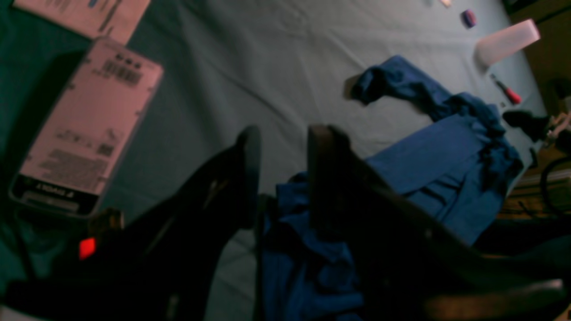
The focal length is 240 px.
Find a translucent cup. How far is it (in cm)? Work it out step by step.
Position in the image: (506, 41)
Endpoints: (499, 30), (512, 54)
Apparent size = √((512 - 499)² + (54 - 30)²) = 27 px
Actual size ≈ 7.2 cm
Depth = focal length · actual size / apparent size = 240 · 7.2 / 27 = 64.0 cm
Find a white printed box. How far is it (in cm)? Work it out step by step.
Position in the image: (90, 129)
Endpoints: (47, 209), (127, 49)
Apparent size = √((127 - 47)² + (209 - 49)²) = 179 px
Actual size ≈ 12.7 cm
Depth = focal length · actual size / apparent size = 240 · 12.7 / 179 = 17.0 cm
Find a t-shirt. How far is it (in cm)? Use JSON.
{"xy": [446, 165], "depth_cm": 42.8}
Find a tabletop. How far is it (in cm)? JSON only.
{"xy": [268, 66], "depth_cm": 28.0}
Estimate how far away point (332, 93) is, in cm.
32.5
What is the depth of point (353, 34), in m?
0.381
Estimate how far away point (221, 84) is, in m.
0.242
